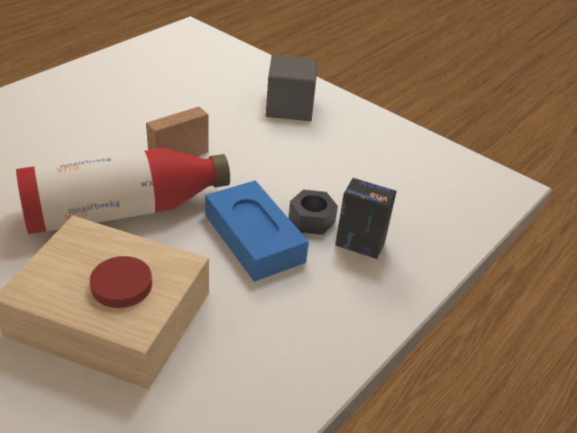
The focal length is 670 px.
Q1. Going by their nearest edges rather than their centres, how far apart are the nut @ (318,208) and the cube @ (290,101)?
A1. 151 mm.

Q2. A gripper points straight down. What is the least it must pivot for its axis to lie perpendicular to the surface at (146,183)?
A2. 54°.

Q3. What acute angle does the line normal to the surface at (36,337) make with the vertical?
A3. 90°.

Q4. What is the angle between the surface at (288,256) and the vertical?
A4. 0°.

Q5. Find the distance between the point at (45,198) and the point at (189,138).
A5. 167 mm.

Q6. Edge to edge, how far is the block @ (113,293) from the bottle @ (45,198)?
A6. 14 mm.

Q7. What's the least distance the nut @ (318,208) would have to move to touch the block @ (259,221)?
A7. 14 mm.

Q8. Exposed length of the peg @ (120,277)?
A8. 9 mm.

